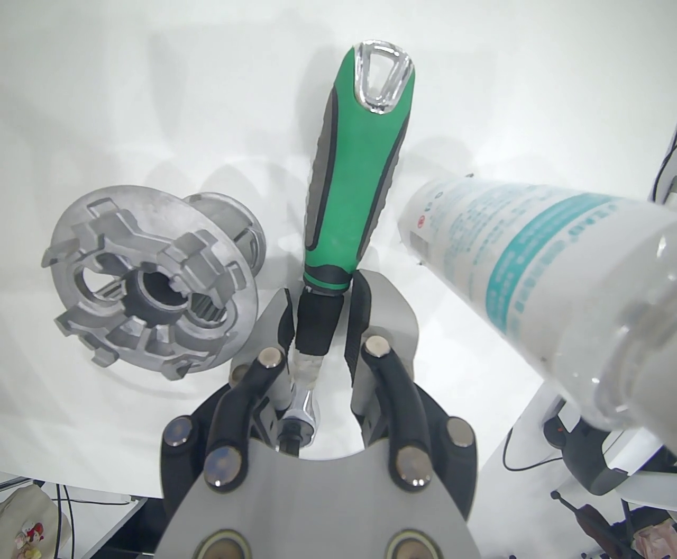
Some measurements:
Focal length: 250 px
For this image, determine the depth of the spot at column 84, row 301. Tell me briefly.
About 0.069 m from the camera.
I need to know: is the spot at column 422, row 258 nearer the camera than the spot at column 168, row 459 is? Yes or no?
no
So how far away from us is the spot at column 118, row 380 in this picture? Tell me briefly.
Maybe 0.154 m.
